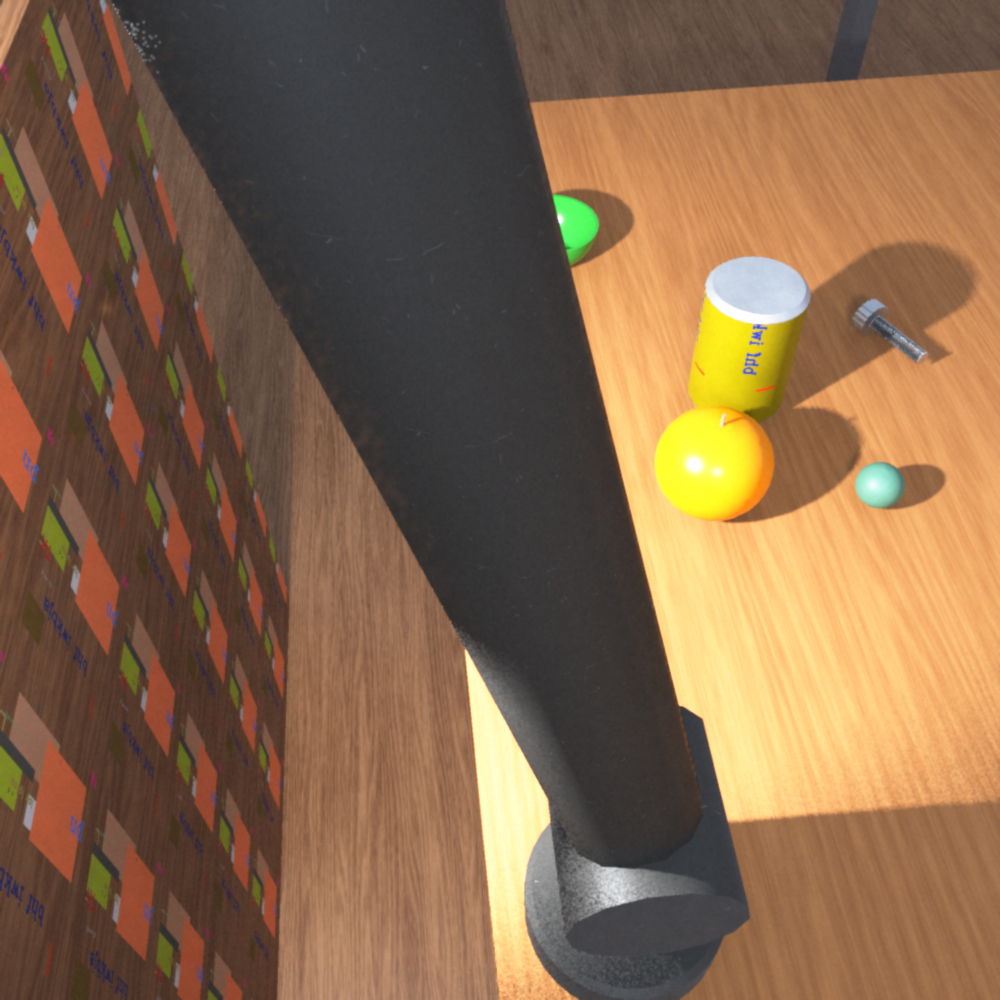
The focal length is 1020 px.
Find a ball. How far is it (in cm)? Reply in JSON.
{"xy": [880, 485], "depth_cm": 71.5}
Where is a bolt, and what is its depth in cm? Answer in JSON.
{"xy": [878, 323], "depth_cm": 84.1}
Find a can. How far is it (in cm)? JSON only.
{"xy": [748, 336], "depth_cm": 72.1}
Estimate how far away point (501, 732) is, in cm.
63.0
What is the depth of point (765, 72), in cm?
292.2
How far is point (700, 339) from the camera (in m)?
0.76
